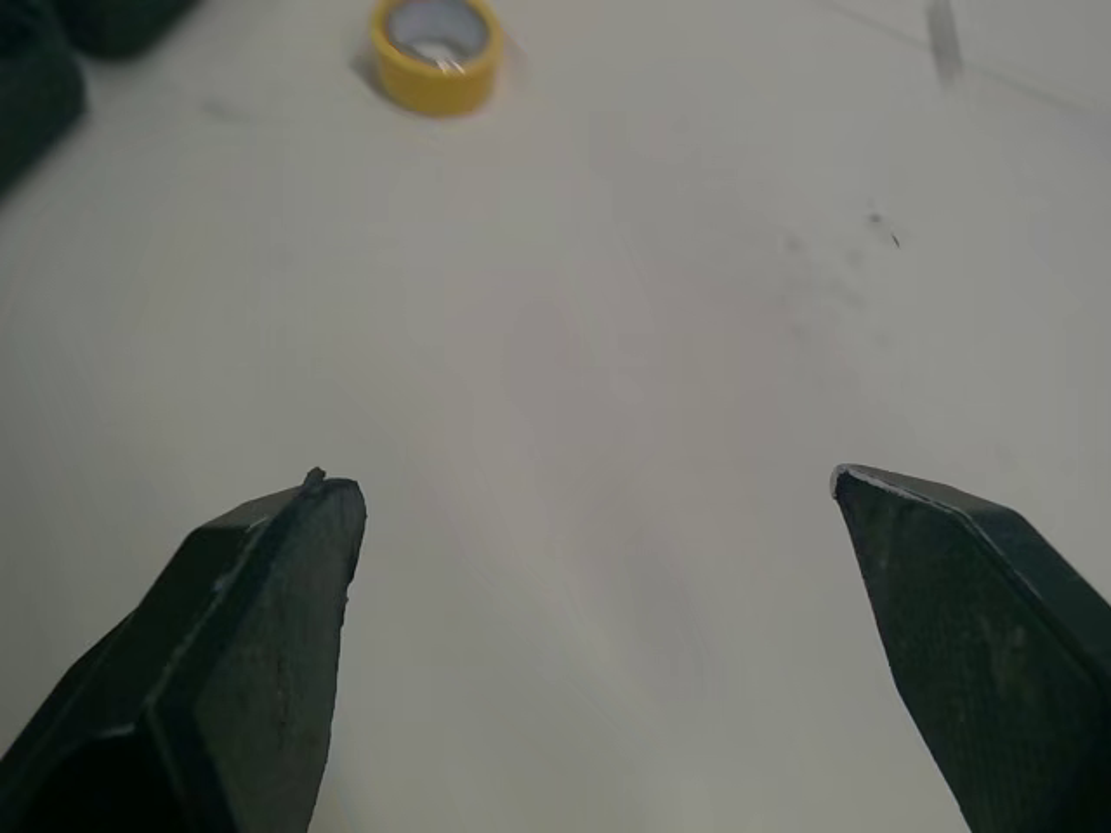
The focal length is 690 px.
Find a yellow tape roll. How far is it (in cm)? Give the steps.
Pixel: (438, 47)
Endpoints: (375, 58), (500, 58)
Size in pixels = 500 - 375 = 125 px
Actual size ~ 4.3 cm
Depth = focal length * actual size / size in pixels = 690 * 4.3 / 125 = 23.7 cm
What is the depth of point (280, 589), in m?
0.069
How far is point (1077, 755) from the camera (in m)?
0.056
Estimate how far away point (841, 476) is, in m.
0.100
